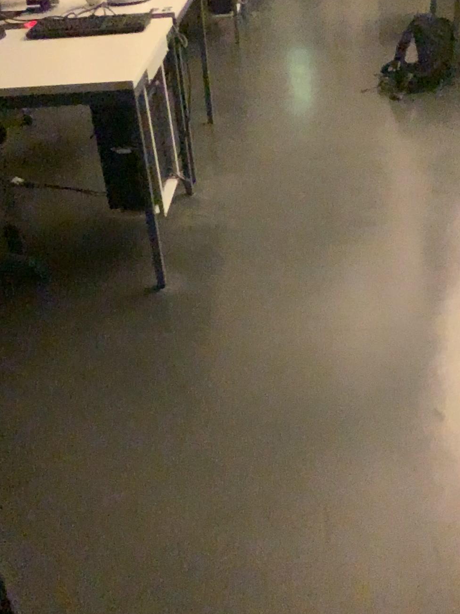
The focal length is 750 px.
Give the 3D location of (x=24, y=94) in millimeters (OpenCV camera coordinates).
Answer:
(-638, -658, 2308)

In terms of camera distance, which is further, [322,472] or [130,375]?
[130,375]

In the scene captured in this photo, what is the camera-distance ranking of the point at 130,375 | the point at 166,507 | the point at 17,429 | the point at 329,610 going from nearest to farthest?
the point at 329,610 → the point at 166,507 → the point at 17,429 → the point at 130,375

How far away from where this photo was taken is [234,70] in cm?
472

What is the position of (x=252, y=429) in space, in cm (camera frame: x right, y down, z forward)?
(6, 32, 199)

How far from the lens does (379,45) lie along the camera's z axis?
16.2ft

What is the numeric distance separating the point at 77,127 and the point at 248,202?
1.42 metres

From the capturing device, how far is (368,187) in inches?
124

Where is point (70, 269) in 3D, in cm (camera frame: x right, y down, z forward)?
(-60, -14, 282)

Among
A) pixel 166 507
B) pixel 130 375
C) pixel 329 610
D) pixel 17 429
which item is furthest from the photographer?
pixel 130 375

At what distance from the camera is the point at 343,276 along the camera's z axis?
259cm

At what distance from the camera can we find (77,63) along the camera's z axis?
2490 mm

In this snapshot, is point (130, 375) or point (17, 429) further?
point (130, 375)

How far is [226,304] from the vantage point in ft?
8.23

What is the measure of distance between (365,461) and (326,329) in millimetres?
570

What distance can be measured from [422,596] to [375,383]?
2.25 feet

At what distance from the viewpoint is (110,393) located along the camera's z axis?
2.16 meters

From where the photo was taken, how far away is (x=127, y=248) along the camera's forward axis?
293 centimetres

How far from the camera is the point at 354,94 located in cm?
414

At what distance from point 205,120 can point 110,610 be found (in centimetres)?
291

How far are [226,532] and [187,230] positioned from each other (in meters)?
1.53

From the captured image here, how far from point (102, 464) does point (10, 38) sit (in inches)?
70.1
